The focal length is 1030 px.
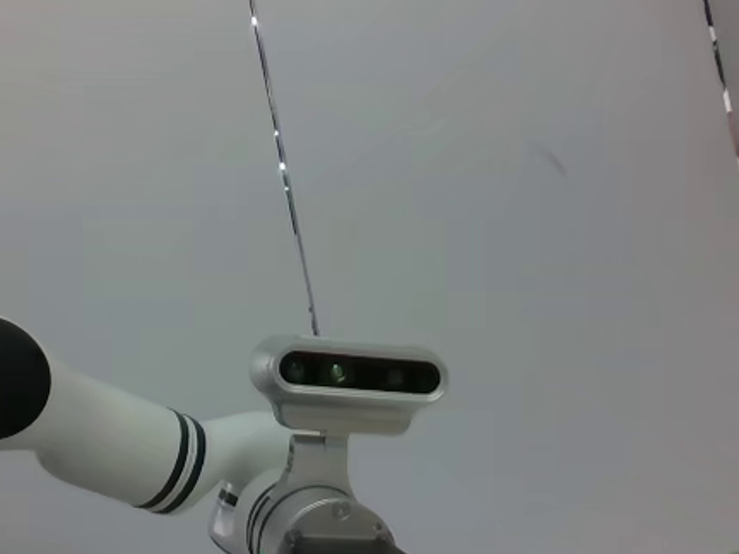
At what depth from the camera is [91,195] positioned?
33.12 inches

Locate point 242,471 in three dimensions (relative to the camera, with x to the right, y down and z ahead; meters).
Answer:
(-0.069, 0.105, 0.556)

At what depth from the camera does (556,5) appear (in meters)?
0.925

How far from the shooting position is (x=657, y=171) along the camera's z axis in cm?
93.0

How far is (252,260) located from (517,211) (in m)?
0.234

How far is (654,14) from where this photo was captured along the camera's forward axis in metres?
0.939

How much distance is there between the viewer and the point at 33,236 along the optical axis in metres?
0.831

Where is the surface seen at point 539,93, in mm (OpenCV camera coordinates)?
(147, -160, 917)

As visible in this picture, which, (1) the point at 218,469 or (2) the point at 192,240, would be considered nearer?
(1) the point at 218,469

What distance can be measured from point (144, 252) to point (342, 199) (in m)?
0.173

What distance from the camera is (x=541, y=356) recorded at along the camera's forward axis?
90.2cm

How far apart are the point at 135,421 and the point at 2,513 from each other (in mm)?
359

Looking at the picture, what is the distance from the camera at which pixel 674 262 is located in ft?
3.040

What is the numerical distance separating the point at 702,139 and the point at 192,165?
1.466 ft

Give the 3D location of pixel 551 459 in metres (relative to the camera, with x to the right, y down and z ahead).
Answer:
(0.156, 0.157, 0.897)

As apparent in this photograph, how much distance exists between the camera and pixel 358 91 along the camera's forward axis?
89.0 cm

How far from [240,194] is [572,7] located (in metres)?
0.335

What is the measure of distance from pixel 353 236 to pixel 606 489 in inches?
12.14

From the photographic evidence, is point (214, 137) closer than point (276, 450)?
No

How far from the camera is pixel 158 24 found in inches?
33.87

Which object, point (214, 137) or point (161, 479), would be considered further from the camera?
point (214, 137)
